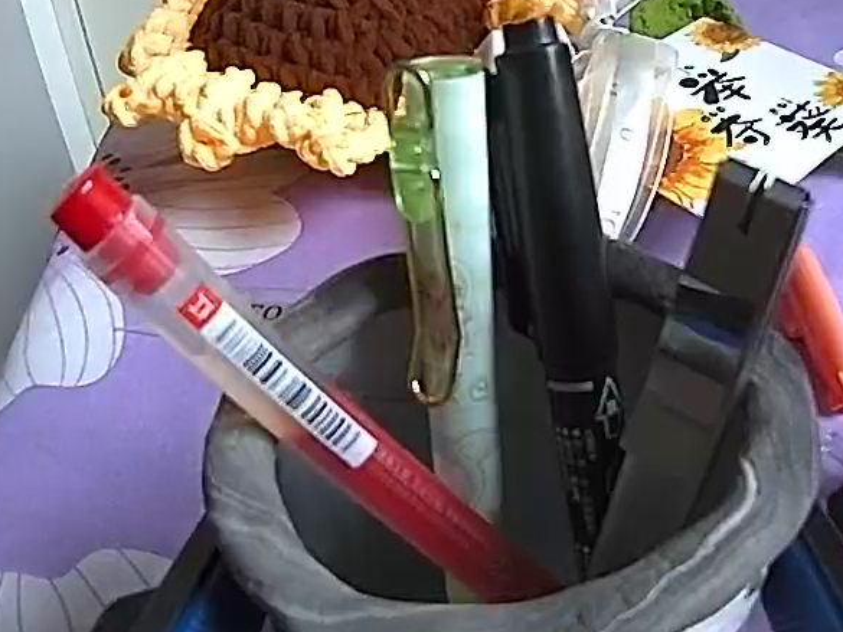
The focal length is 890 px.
Input: Suppose the red pen at column 291, row 402 stays put and the green-clipped pen at column 460, row 264 gets nudged toward it. Seen from the camera, does the green-clipped pen at column 460, row 264 slide right or left?
Output: left
Input: Which thirds line could the black marker at column 552, row 242 reach without crossing the centre of the frame: right or left?
Output: right
Input: Which way, rightward or leftward in the camera's view, must the red pen at column 291, row 402 be slid to knock into the black marker at column 552, row 242?
Output: rightward
Input: Which of the red pen at column 291, row 402 or the green-clipped pen at column 460, row 264 would a wiper moving upward from the image's bottom border reach sooner?
Output: the red pen
